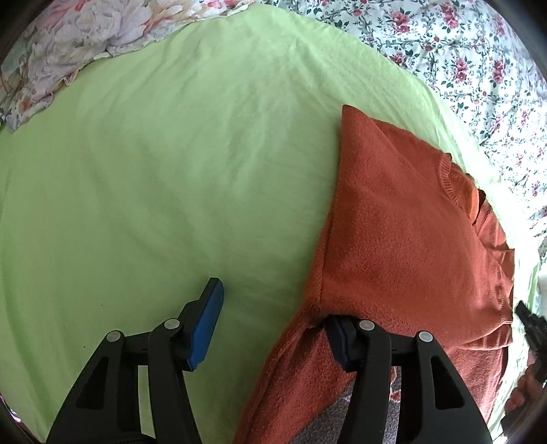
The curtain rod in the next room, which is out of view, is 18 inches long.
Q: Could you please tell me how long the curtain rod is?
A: 18 inches
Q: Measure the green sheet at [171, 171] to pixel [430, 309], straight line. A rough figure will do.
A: 24 centimetres
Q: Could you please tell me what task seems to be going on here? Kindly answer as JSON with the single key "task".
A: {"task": "folding or arranging a garment"}
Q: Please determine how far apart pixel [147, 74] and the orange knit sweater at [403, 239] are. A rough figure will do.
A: 31 centimetres
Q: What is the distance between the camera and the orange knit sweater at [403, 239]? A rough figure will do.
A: 14 centimetres
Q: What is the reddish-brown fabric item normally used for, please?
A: Wearing as clothing
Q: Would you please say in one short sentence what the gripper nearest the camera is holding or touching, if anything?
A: One of its fingers is touching the reddish-brown cloth.
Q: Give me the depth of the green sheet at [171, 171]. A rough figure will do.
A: 14 centimetres
